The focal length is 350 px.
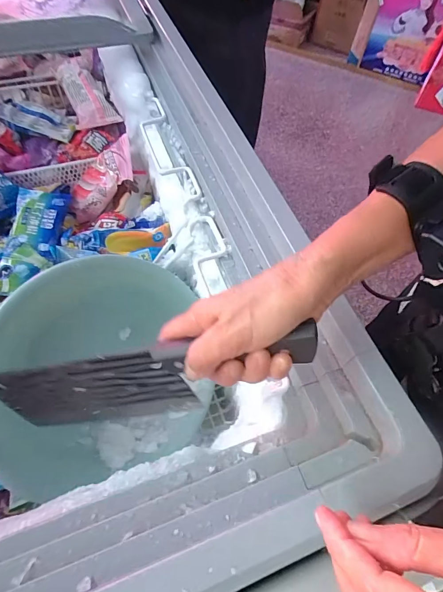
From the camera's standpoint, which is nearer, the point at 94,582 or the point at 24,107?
the point at 94,582

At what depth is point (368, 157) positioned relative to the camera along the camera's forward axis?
5.854 feet

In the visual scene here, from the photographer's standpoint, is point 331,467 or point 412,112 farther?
point 412,112

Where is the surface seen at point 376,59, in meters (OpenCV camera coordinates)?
(0.826, -1.254, 1.874)

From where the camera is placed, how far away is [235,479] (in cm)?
27.8

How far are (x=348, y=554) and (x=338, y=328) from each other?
0.173 m

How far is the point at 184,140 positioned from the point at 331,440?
1.389 ft

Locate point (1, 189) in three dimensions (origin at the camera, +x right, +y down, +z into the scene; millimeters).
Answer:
(-344, -167, 552)

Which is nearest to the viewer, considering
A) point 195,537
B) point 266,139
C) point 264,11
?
point 195,537

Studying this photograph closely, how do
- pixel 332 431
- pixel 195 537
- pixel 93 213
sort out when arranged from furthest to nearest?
pixel 93 213, pixel 332 431, pixel 195 537

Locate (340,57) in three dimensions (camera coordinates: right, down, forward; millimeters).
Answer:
(692, -1381, 2044)

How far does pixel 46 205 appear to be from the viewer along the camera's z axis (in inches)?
21.53

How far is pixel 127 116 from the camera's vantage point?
0.591m

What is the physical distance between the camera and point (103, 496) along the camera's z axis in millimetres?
284

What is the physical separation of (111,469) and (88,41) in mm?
629

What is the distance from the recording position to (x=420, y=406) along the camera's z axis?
31.3cm

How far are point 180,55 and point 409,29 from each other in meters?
1.764

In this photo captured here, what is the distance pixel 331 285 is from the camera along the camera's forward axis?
238 mm

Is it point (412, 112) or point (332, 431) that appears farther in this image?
point (412, 112)

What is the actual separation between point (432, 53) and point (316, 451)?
7.139 feet

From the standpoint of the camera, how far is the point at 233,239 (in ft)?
1.383

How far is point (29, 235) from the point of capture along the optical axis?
50.6 centimetres

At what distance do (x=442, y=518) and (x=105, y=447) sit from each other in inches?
15.62
